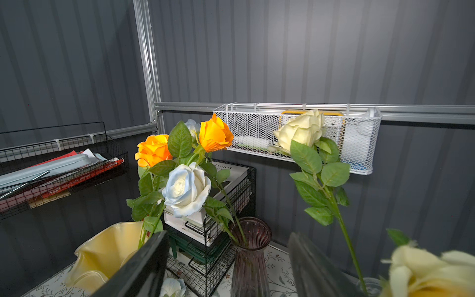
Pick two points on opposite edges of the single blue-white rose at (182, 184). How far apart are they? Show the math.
Physical size ≈ 7.8 cm
Edge pixels: (171, 171), (201, 207)
Size in the image = √((201 − 171)² + (207 − 171)²) = 47 px
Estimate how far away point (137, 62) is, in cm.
72.4
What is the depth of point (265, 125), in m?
0.448
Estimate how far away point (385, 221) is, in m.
0.424
